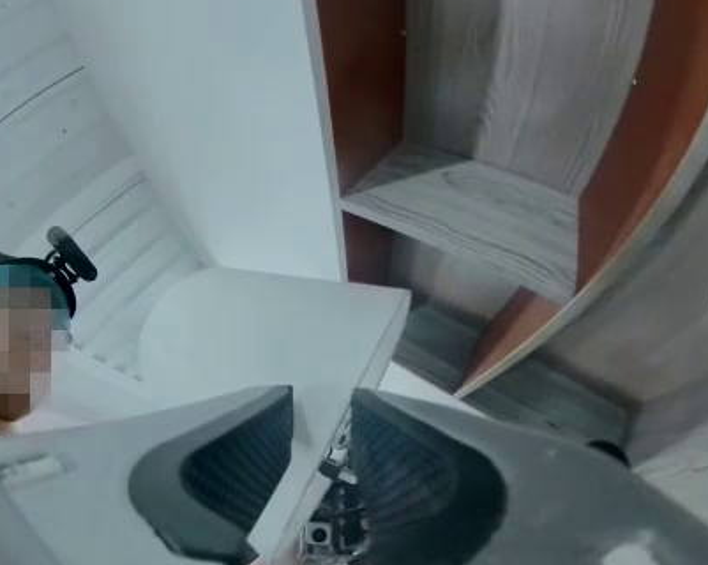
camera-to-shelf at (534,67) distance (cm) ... 15.6
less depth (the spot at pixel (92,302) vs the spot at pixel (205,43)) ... spot at pixel (205,43)
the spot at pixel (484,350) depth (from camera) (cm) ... 36.9
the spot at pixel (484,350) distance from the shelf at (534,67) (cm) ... 34.3
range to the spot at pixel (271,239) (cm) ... 76.1
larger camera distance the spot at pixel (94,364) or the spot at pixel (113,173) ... spot at pixel (94,364)
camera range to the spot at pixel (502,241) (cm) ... 19.1
